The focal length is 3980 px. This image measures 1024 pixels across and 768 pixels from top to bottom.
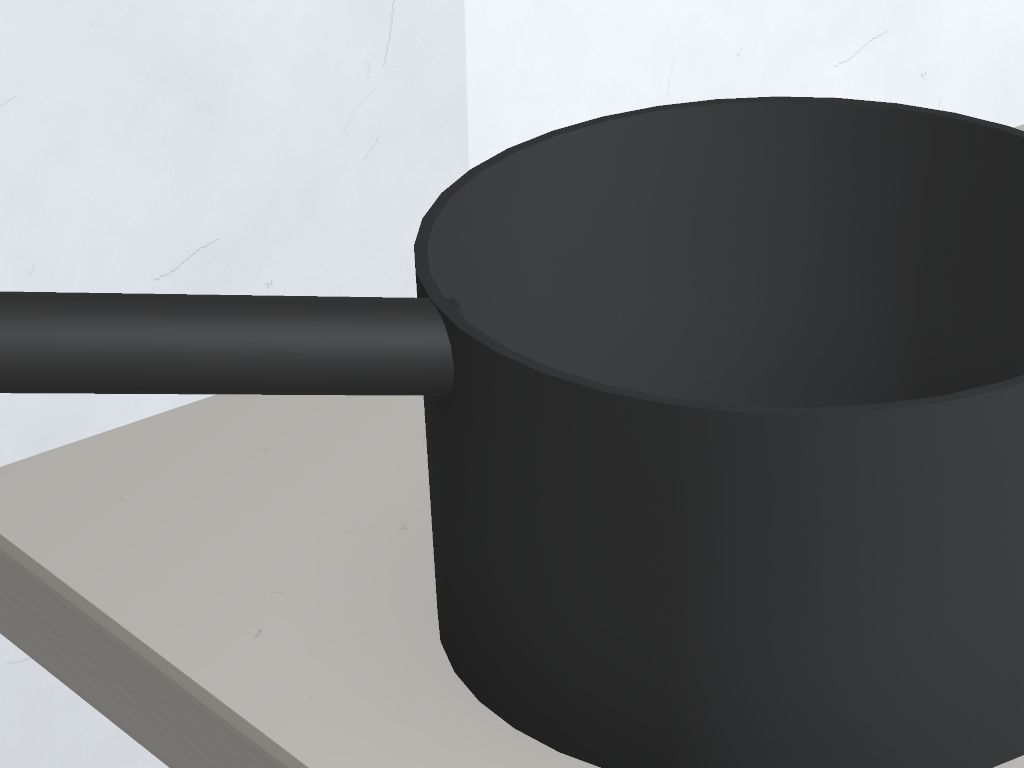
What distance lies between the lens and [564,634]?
866 mm

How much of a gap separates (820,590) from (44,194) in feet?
1.966

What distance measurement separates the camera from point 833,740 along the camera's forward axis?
0.857 m

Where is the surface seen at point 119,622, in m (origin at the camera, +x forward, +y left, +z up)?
(0.938, 0.093, -0.056)

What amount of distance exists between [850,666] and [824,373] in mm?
162

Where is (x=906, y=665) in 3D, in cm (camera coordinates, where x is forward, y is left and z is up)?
(85.1, -8.4, -6.0)

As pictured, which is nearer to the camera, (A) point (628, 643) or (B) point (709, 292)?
(A) point (628, 643)

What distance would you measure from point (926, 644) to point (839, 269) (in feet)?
0.522

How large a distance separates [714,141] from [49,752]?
0.582 metres

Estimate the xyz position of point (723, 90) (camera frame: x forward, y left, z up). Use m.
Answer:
(1.559, -0.083, 0.115)

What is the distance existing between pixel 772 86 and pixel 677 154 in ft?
2.004

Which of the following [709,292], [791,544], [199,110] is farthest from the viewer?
[199,110]

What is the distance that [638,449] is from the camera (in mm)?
832

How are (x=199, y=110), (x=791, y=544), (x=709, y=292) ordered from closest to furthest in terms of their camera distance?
1. (x=791, y=544)
2. (x=709, y=292)
3. (x=199, y=110)

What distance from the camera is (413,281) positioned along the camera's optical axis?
1.498 meters

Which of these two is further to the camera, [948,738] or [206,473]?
[206,473]

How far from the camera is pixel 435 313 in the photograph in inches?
34.16

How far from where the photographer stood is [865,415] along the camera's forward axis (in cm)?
82.0

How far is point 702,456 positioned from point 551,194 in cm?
14.5

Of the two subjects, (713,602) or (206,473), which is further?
(206,473)

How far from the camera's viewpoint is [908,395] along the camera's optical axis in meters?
0.992

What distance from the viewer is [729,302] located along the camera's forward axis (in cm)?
99.0

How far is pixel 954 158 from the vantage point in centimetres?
96.0
